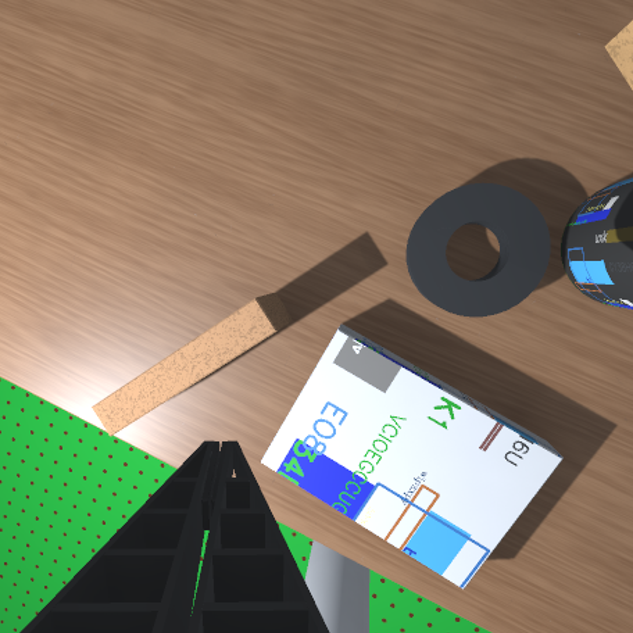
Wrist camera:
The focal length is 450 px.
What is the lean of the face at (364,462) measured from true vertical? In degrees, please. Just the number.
90
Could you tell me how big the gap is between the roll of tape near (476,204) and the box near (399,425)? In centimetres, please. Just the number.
3.7
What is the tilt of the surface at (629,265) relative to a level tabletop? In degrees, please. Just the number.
90
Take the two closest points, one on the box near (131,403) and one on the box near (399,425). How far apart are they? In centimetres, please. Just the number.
2.7
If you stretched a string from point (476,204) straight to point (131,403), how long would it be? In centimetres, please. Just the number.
21.9
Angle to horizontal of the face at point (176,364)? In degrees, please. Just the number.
0
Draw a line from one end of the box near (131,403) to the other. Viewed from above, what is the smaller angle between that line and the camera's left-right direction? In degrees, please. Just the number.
33
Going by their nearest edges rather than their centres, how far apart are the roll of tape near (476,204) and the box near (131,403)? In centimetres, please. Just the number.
7.5
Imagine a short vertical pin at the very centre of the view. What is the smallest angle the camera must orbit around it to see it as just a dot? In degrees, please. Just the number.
9
